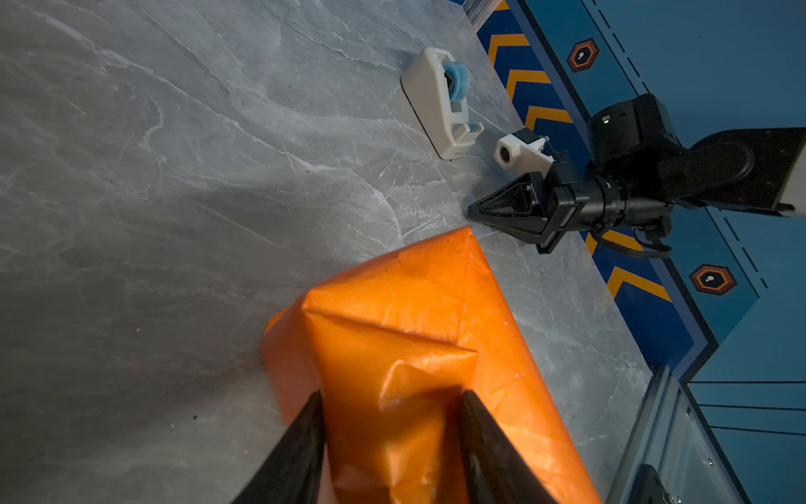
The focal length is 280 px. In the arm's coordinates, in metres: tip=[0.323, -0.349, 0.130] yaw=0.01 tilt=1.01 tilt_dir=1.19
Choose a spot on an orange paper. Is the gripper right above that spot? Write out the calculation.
Orange paper: pixel (404, 333)
Spot straight below the gripper: (390, 410)
Gap right in the picture: about -0.004 m
Gap up in the picture: about 0.021 m
Picture right, in the arm's axes = (cos(yaw), sin(yaw)) = (cos(0.01), sin(0.01)) = (1.000, 0.010)
Picture up, in the arm's axes = (-sin(yaw), cos(yaw)) = (-0.010, 1.000)
Move = gap right * picture right + gap up * picture up = -0.004 * (1.000, 0.010) + 0.021 * (-0.010, 1.000) = (-0.004, 0.021) m
Target = tip + move = (0.323, -0.349) + (-0.004, 0.021) = (0.319, -0.328) m
Distance to move = sqrt((-0.004)^2 + 0.021^2) = 0.021 m
Lined up (within 0.02 m)? 0.021 >= 0.02, so no
